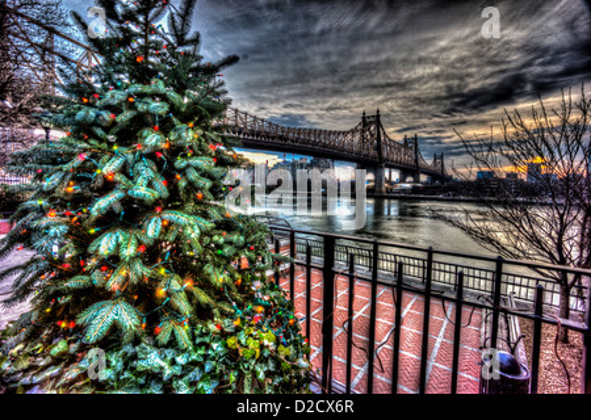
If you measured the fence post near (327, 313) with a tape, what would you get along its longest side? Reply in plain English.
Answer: It measures roughly 1.05 m.
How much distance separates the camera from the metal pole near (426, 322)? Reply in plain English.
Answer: It's about 1.79 m away.
